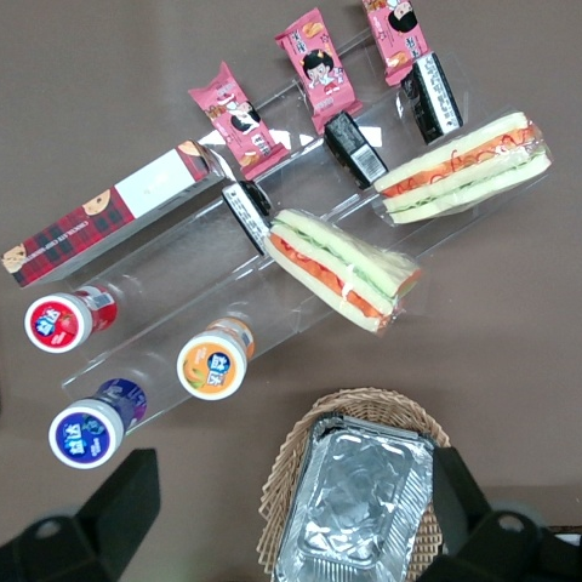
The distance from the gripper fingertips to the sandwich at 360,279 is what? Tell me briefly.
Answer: The Euclidean distance from the gripper fingertips to the sandwich at 360,279 is 8.7 in.
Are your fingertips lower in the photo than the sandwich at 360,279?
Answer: Yes.
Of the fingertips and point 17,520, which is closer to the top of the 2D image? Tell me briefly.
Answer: The fingertips are closer to the top edge than point 17,520.
